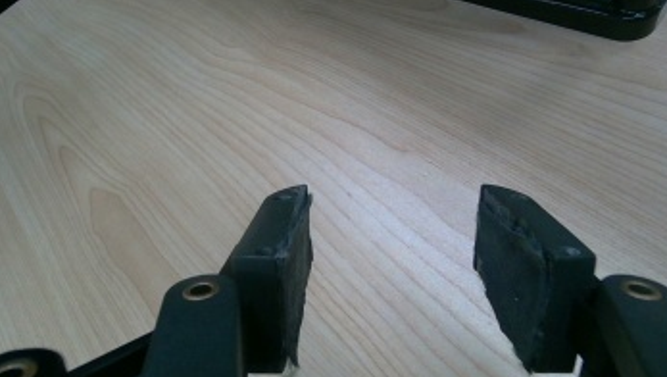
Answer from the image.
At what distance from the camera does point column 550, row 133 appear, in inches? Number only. 7.2
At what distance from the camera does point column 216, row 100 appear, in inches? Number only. 10.6
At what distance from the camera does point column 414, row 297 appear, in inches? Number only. 6.5
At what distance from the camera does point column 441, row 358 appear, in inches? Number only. 6.0
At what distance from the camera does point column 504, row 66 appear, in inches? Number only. 8.2
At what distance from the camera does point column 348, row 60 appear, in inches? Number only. 9.8
